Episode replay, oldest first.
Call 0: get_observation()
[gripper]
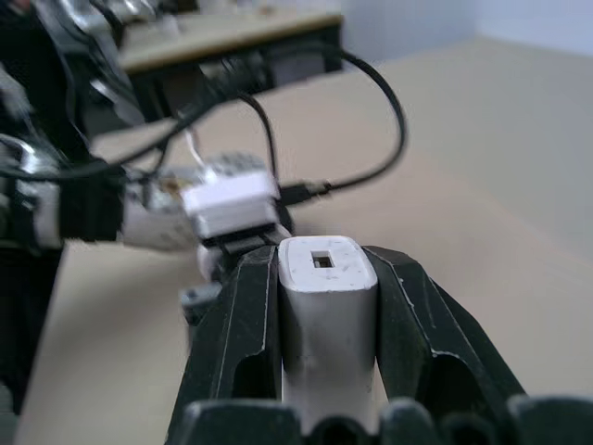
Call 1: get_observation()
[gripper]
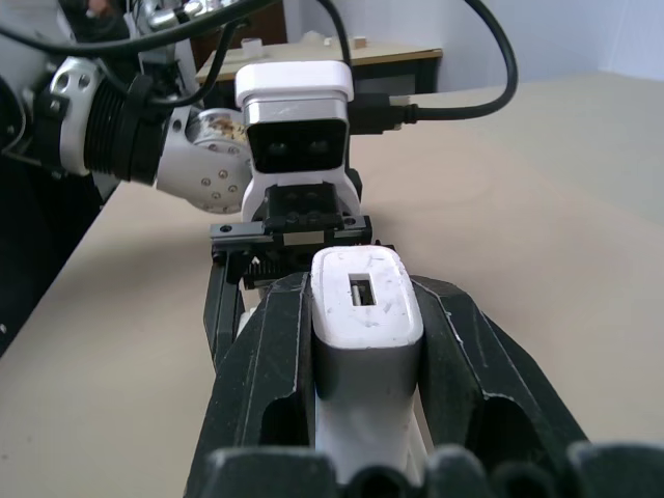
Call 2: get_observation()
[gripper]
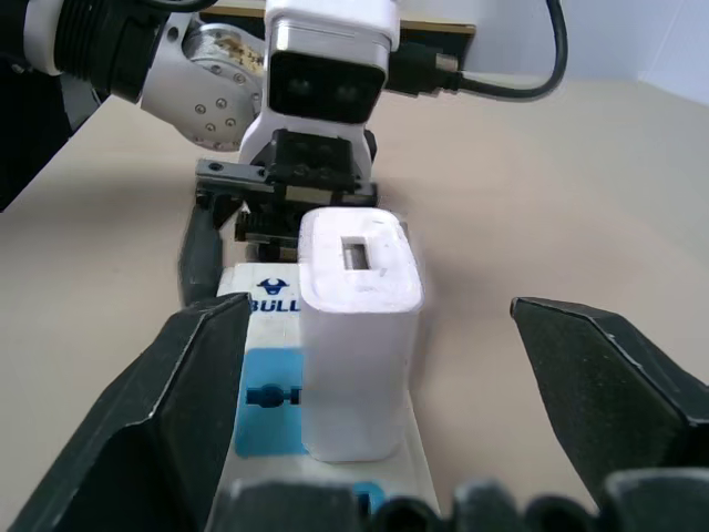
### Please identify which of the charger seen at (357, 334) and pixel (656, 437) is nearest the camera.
pixel (656, 437)

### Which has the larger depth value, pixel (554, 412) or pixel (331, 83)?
pixel (331, 83)

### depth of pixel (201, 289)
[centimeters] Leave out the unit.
15.8

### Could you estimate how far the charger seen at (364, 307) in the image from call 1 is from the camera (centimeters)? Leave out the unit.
8.3

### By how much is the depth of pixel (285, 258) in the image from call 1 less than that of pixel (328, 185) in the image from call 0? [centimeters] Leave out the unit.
8.6

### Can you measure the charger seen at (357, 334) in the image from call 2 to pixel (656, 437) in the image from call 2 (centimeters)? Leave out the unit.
5.4

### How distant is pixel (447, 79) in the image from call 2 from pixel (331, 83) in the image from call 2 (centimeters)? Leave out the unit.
7.0

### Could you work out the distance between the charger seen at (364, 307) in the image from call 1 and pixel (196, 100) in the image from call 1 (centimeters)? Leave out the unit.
19.2

